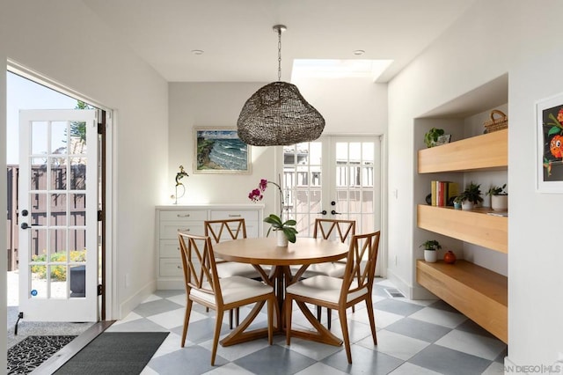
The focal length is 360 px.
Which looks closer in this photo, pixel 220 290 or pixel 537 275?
pixel 537 275

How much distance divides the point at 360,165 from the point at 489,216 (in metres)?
2.48

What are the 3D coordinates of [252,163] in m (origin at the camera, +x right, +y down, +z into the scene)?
(-0.38, -0.33, 4.90)

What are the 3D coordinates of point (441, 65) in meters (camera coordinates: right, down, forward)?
(1.47, -1.12, 3.34)

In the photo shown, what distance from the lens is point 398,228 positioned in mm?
4535

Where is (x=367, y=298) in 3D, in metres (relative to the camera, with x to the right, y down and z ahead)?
(0.67, 0.87, 2.85)

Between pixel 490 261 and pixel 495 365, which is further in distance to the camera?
pixel 490 261

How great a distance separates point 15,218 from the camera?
454 centimetres

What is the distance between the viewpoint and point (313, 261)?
265 cm

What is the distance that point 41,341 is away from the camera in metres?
2.92

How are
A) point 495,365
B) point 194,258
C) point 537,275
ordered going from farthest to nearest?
point 194,258, point 495,365, point 537,275

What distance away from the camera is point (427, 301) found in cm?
398

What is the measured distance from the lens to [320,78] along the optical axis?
4.90 meters

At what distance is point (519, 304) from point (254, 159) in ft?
11.1

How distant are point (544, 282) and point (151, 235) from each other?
12.4 feet

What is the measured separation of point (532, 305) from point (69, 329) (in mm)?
3515

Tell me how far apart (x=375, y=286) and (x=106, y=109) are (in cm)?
362

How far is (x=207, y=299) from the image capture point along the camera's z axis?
2.70 m

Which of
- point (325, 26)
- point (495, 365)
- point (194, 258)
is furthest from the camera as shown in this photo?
point (194, 258)

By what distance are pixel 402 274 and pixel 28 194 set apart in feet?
13.1

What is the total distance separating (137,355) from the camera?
270cm

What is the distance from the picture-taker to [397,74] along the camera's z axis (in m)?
4.54
